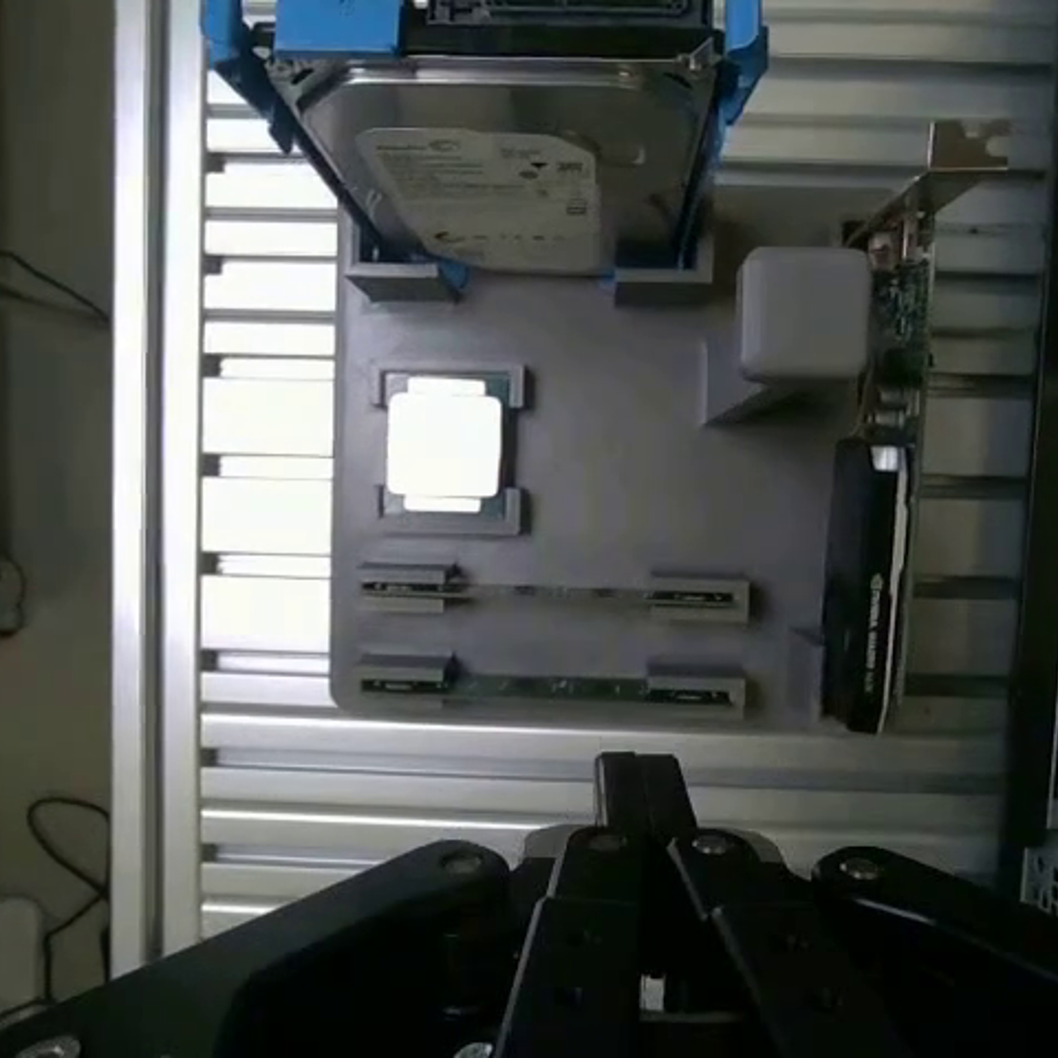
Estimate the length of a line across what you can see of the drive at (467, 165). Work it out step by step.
Real size ≈ 9.6 cm
Edges: (333, 165), (695, 165)
Size in pixels = 695 - 333 = 362 px
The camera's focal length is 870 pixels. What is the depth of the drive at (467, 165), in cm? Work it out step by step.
Depth = focal length × real size / size in pixels = 870 × 9.6 / 362 = 23.1 cm
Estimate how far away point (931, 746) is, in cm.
34.1
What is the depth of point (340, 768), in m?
0.356
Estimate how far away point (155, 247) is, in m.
0.349
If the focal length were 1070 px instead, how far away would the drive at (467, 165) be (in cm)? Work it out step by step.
Depth = focal length × real size / size in pixels = 1070 × 9.6 / 362 = 28.4 cm
